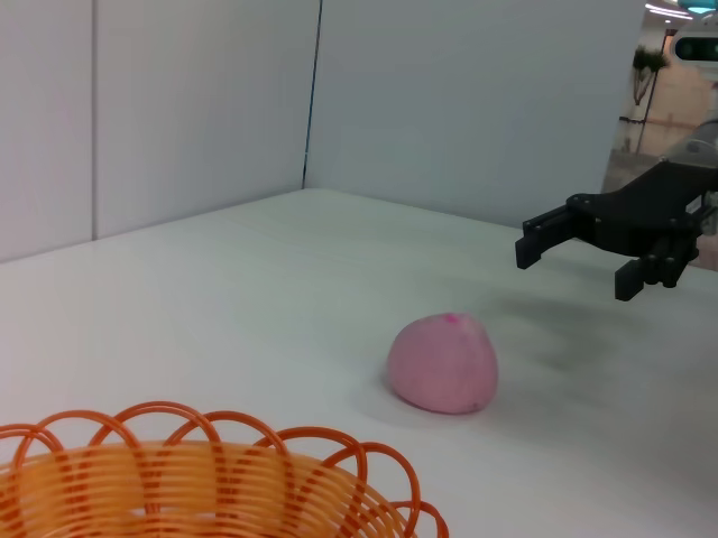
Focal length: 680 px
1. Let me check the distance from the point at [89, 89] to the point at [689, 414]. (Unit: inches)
Close to 19 in.
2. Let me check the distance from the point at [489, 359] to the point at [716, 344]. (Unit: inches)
Close to 10 in.
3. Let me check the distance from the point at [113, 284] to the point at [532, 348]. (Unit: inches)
Close to 12 in.
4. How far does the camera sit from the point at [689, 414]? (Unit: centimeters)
It's roughly 41 cm from the lens.
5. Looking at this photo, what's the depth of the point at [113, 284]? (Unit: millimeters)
Around 503 mm.
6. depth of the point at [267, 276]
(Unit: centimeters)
56 cm, roughly.
